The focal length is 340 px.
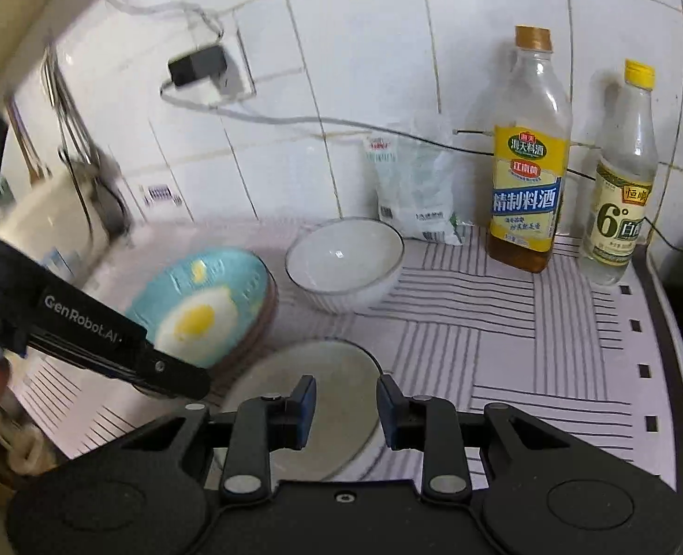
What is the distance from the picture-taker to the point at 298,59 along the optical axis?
1.190 feet

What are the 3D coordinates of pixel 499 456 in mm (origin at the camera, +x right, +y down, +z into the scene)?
(37, 41, 67)

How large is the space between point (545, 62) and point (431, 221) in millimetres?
227

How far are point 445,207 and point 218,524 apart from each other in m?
0.391

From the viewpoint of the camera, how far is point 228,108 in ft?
1.438

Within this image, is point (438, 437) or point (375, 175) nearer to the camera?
point (438, 437)

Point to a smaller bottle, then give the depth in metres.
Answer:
(621, 187), 0.247 metres

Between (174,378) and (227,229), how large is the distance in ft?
1.462

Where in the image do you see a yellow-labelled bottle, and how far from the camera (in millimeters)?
(528,169), 289 millimeters

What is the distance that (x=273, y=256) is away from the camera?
47.0 cm

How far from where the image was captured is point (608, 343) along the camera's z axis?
0.266 m

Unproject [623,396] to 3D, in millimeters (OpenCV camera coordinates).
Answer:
(256, 101, 222)

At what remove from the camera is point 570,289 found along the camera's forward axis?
1.072ft

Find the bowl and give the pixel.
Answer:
[340, 410]

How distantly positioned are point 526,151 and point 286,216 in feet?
1.227

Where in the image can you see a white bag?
(414, 187)

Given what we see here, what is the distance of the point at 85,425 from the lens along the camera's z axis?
0.309 m

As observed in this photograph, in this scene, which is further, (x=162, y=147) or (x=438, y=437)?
(x=162, y=147)

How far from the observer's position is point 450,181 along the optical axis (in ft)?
1.227

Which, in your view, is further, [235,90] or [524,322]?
[235,90]

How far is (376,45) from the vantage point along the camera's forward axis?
32.6cm
